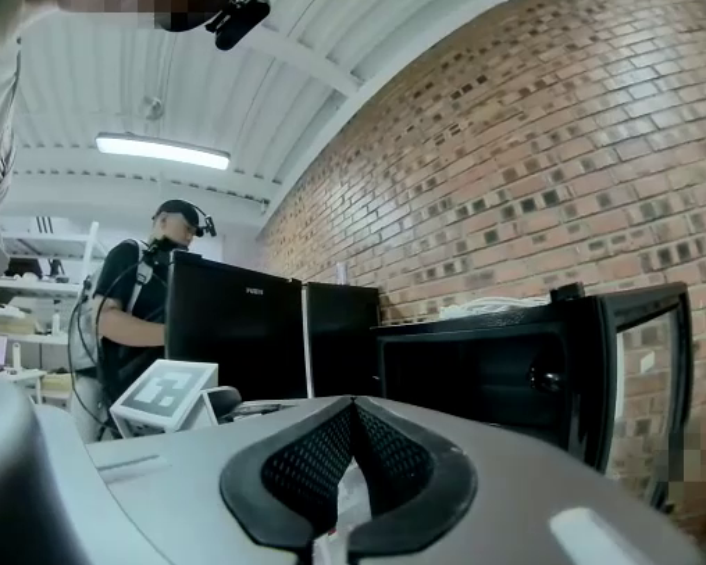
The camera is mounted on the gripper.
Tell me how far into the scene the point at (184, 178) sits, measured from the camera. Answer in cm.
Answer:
213.4 centimeters.
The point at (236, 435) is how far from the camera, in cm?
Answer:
5.9 centimeters.
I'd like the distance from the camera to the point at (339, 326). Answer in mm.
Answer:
777 millimeters.
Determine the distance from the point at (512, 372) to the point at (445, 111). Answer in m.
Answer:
1.019 meters.
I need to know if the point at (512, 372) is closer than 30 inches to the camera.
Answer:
Yes.
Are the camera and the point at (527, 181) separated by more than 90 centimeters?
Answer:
No.
